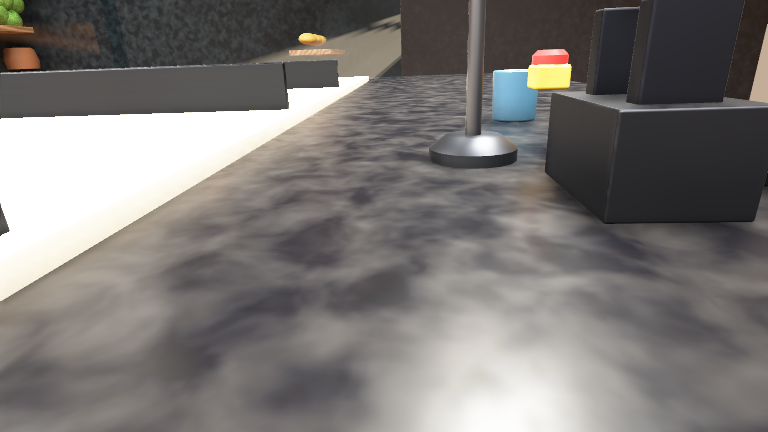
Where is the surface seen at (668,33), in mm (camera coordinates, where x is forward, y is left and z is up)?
(254, -164, 105)

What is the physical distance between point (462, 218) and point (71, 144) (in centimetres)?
48.0

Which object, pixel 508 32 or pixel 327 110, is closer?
pixel 327 110

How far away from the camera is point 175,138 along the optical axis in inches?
20.83

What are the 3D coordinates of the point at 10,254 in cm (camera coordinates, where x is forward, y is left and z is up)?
(21.6, 18.3, -1.9)

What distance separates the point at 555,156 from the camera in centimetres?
36.3

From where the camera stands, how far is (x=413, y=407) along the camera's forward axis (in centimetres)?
13.7

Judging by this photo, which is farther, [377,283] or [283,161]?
[283,161]

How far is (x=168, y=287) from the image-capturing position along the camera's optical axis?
217 mm

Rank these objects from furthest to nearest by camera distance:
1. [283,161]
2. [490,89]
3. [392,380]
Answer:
[490,89]
[283,161]
[392,380]

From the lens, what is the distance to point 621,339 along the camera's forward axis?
16.6cm

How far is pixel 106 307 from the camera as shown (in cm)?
20.1

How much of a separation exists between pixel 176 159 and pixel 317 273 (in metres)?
0.258

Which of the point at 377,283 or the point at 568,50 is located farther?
the point at 568,50

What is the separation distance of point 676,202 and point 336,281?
0.689 ft

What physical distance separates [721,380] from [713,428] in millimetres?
25

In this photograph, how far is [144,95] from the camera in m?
0.799

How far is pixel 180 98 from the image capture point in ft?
2.616

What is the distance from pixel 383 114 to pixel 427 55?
404.2cm

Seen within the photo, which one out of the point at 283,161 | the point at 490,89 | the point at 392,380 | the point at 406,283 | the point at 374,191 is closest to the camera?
the point at 392,380

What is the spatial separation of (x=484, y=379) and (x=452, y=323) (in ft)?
0.111

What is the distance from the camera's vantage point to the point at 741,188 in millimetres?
261

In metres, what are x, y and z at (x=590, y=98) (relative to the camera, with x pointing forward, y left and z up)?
(0.313, -0.147, 0.083)
